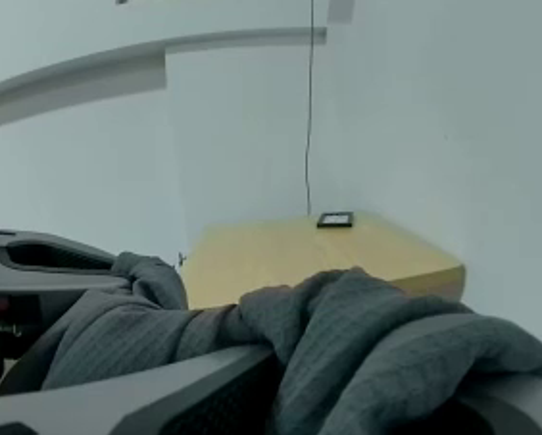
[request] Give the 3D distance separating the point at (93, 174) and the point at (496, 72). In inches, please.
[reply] About 60 inches
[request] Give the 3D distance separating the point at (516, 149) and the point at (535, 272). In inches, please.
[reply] About 8 inches
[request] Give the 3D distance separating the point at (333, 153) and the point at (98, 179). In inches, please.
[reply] About 42 inches
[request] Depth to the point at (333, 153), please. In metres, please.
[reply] About 1.16 metres
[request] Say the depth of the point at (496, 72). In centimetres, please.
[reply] About 34 centimetres
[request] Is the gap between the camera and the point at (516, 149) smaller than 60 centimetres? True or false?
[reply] True
